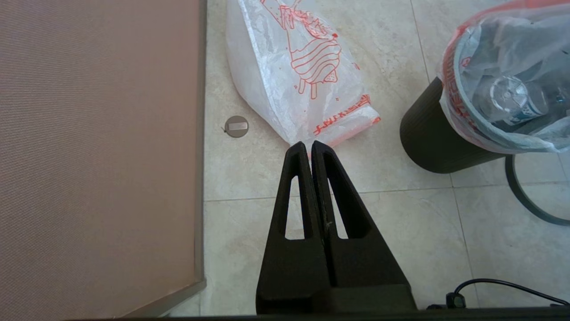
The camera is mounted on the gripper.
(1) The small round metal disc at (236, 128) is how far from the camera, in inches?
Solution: 28.6in
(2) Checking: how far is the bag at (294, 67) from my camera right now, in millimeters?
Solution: 673mm
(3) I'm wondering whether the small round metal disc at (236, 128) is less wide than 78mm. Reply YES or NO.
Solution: YES
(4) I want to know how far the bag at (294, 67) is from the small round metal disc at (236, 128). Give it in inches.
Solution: 8.0in
